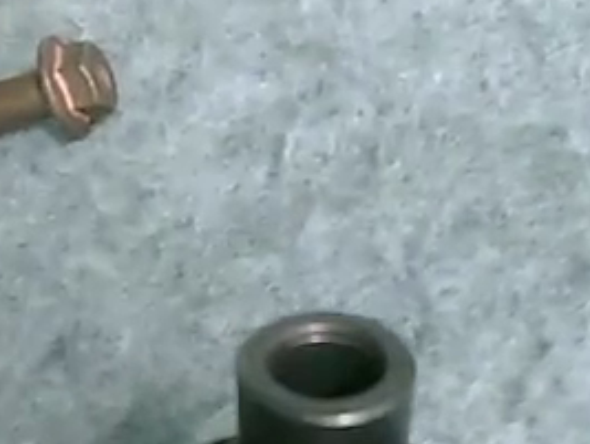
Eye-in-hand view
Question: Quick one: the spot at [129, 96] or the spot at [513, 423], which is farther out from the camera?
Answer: The spot at [129, 96].

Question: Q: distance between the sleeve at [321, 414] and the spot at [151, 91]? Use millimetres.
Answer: 130 millimetres.

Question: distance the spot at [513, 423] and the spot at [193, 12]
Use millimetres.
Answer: 119 millimetres.

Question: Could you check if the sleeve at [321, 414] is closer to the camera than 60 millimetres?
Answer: No.

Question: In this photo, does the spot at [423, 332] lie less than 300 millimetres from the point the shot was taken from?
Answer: Yes.

